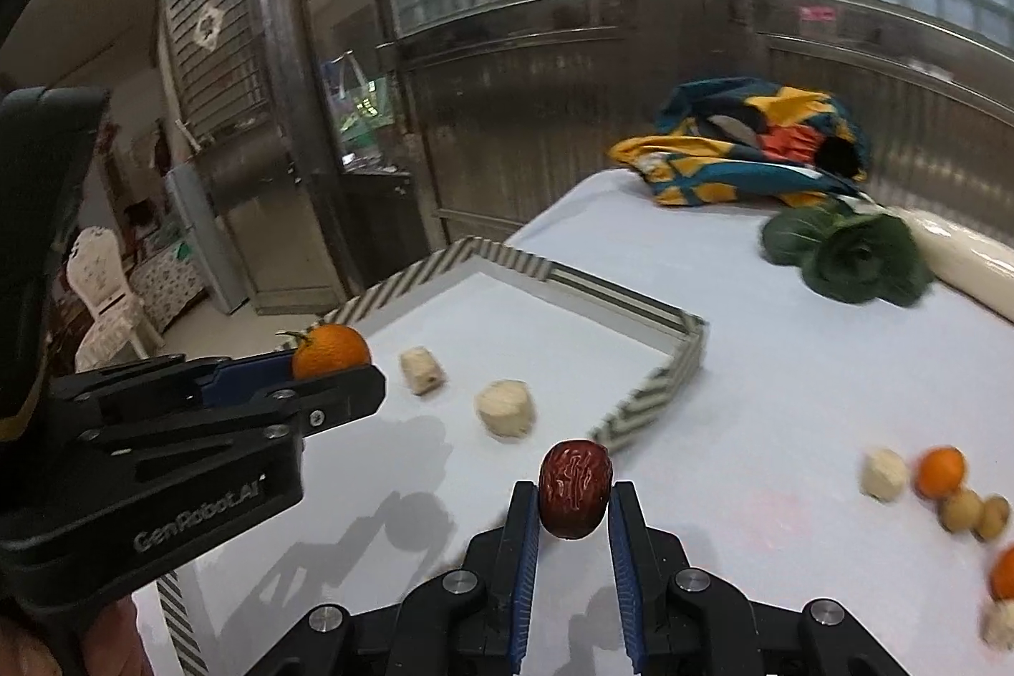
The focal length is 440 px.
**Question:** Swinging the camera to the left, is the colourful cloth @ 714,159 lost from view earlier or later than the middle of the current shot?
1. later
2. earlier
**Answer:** 2.

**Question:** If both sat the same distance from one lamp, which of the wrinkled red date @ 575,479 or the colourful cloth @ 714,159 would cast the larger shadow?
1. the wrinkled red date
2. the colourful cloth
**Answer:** 2.

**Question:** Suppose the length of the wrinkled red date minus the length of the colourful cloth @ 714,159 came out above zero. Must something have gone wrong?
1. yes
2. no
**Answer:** 1.

